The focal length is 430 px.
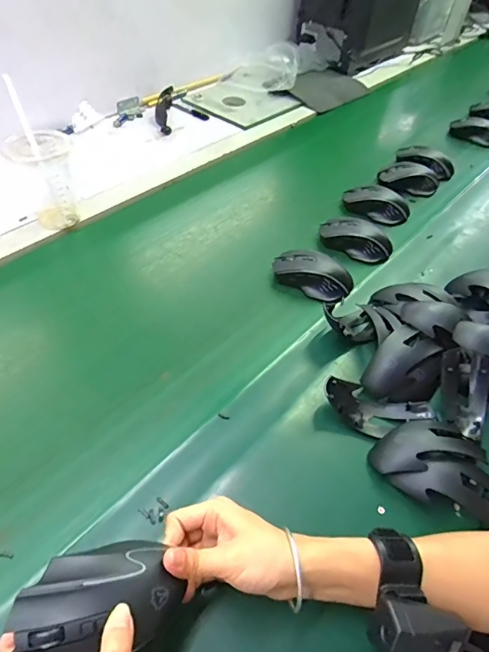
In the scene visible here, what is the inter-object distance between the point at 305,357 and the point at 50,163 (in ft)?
1.504

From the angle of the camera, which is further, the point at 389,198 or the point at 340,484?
the point at 389,198

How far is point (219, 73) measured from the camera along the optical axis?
113.3 centimetres

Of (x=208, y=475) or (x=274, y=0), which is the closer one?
(x=208, y=475)

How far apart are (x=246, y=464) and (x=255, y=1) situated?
3.684ft

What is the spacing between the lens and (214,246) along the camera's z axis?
0.697m

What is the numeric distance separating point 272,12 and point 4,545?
1.267 metres

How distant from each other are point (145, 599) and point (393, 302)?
0.449 meters

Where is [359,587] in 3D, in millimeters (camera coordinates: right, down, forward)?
(90, 205, 333)

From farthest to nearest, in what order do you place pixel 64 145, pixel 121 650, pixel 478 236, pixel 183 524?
pixel 478 236 > pixel 64 145 > pixel 183 524 > pixel 121 650

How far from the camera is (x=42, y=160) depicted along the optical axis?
627mm

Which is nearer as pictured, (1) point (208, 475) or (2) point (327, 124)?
(1) point (208, 475)

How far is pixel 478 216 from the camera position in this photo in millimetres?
792

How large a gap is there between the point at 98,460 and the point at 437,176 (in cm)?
81.1

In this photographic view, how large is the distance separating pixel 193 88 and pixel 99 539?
104.0cm

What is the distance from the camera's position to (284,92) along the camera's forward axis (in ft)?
3.504

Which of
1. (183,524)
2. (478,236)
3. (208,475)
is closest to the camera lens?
(183,524)

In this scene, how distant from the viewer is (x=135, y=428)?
492 millimetres

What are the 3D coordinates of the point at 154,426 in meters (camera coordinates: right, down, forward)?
(-0.104, 0.116, 0.493)

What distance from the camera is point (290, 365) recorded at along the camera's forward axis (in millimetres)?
538

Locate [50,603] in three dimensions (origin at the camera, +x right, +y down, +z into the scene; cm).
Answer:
(-12.5, 17.9, 27.3)

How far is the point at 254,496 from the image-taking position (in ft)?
1.416

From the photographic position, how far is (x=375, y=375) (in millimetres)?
506
